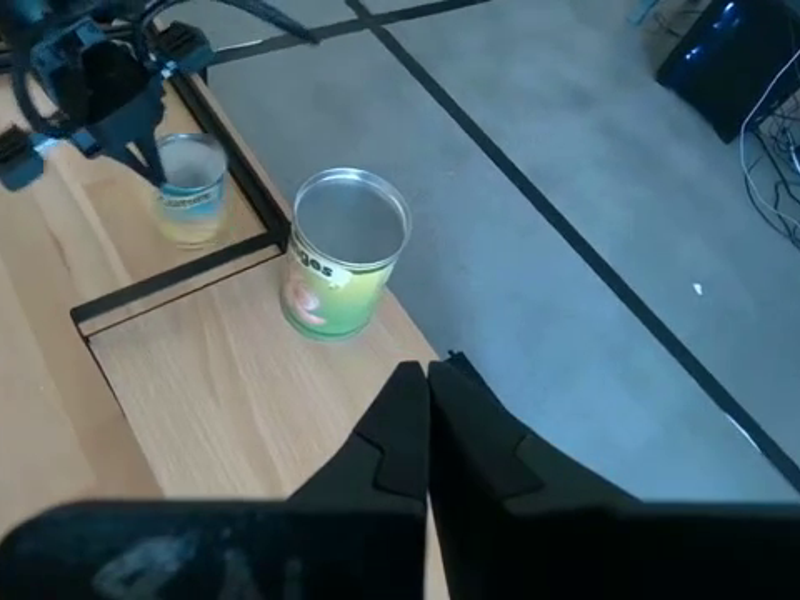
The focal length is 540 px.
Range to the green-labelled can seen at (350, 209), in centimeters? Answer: 31.4 cm
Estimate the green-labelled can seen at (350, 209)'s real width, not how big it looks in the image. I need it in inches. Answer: 2.4 in
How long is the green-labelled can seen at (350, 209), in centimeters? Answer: 11.3 cm
